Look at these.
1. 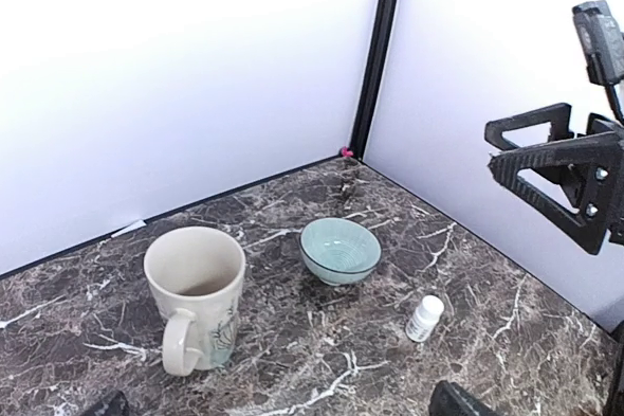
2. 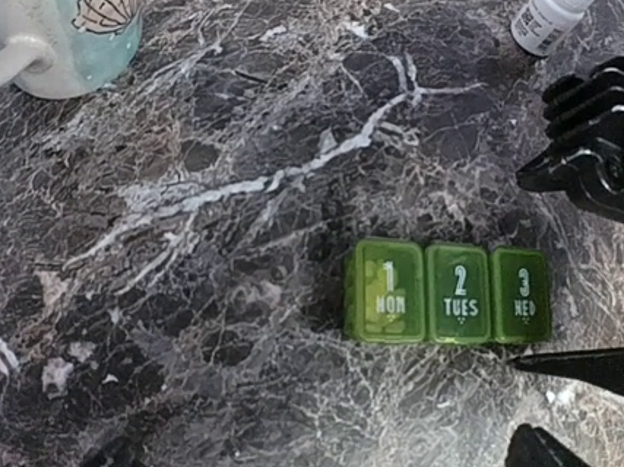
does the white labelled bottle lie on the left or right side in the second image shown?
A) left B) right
B)
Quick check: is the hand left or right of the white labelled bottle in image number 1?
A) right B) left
B)
